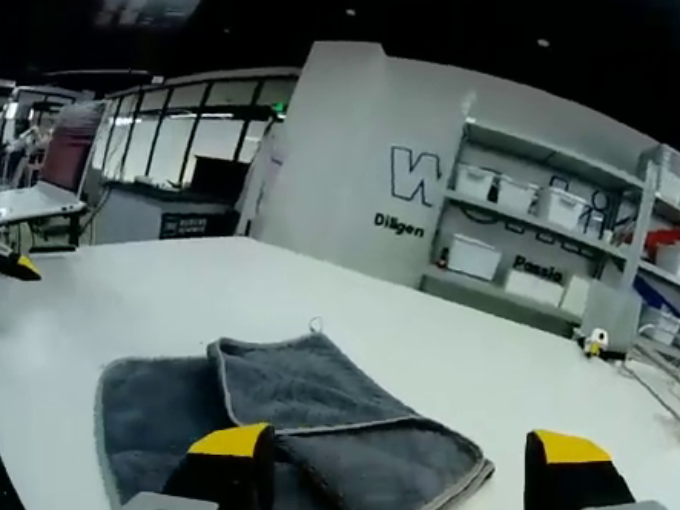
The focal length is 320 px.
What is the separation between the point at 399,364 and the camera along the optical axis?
1.737 feet

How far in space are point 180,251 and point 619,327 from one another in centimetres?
234.7

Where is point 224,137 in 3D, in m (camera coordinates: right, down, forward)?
(-1.643, -1.638, 4.144)

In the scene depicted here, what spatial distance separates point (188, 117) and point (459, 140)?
4.236 metres

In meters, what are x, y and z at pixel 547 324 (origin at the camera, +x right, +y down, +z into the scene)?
(1.701, 0.561, 2.254)

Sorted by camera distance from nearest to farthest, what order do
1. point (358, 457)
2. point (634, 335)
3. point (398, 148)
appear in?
point (358, 457), point (634, 335), point (398, 148)

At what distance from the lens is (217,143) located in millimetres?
4195

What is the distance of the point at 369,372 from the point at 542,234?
2528 millimetres

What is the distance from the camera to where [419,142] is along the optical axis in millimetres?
2721

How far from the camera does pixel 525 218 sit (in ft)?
6.292

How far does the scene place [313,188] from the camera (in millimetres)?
2959

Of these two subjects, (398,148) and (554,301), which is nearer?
(554,301)

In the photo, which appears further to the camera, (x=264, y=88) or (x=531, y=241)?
(x=264, y=88)

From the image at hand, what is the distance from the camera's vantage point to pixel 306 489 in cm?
21.9

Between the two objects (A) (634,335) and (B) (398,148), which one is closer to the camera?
(A) (634,335)

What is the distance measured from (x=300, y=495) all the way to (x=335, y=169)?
2.863 m

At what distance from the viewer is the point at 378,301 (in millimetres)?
905

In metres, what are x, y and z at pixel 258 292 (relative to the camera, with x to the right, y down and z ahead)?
(-0.191, 0.084, 0.740)

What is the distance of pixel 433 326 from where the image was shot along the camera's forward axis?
2.592 ft

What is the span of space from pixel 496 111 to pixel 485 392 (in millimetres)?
2743

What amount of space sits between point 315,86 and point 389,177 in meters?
1.176

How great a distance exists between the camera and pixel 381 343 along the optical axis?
60.8cm

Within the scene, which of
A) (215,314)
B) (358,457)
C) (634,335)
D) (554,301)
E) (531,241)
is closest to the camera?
(358,457)
